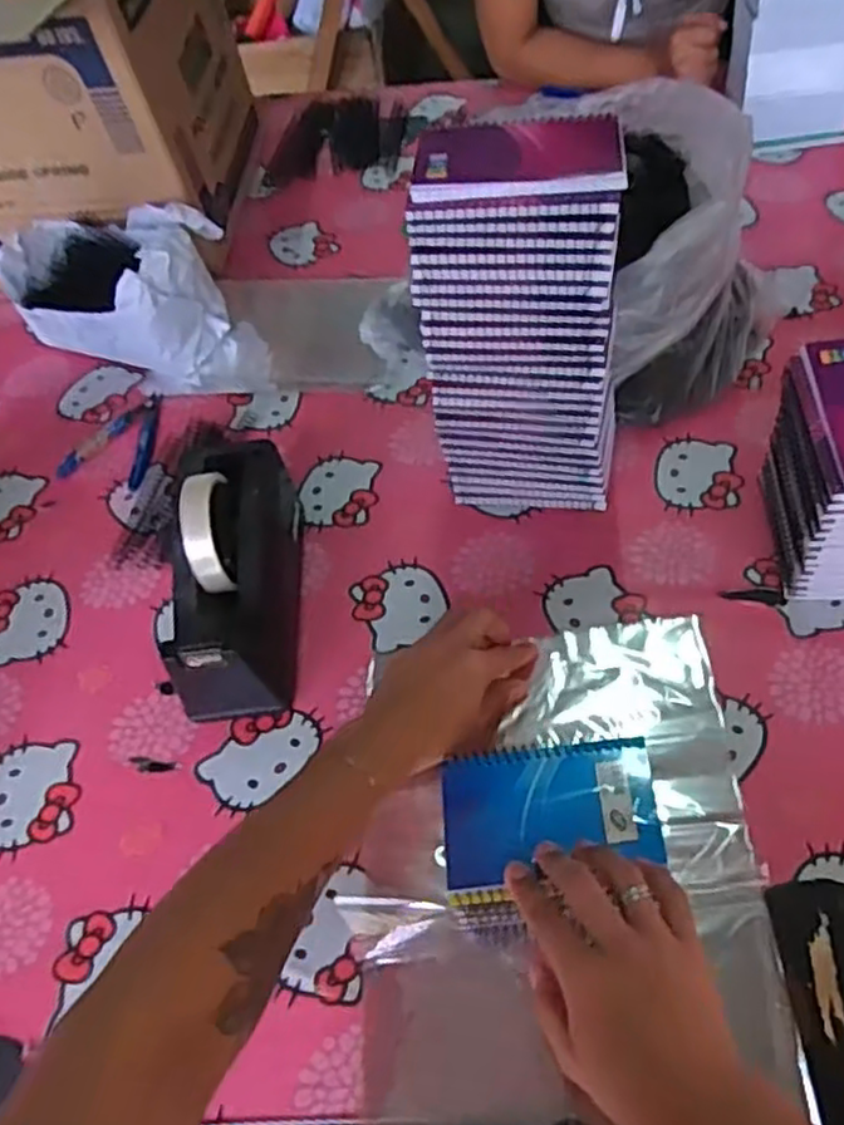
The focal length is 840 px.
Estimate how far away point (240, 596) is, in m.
0.60
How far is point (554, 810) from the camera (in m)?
0.52
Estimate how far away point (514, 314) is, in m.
0.60
